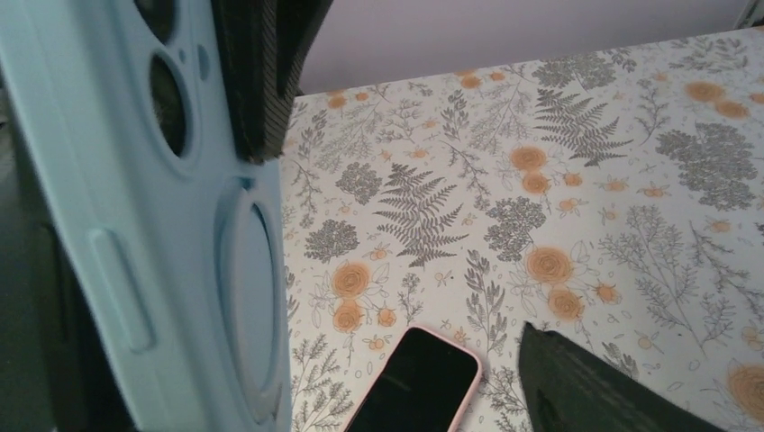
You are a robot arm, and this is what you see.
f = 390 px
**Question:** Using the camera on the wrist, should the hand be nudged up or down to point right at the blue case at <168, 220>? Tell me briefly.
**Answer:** Up from the camera's view.

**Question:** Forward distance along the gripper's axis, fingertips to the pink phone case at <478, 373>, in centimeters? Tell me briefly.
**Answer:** Around 15.9 cm to go.

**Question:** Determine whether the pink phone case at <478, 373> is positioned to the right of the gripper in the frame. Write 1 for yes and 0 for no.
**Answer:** 1

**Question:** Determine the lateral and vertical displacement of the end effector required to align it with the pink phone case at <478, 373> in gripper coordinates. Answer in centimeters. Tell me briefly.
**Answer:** Shift 7.1 cm right and 17.5 cm down.

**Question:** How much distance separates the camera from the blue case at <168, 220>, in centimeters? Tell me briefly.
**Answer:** Around 5.1 cm.

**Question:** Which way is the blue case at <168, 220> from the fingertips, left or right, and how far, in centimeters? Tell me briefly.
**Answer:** Roughly 3.0 cm left.

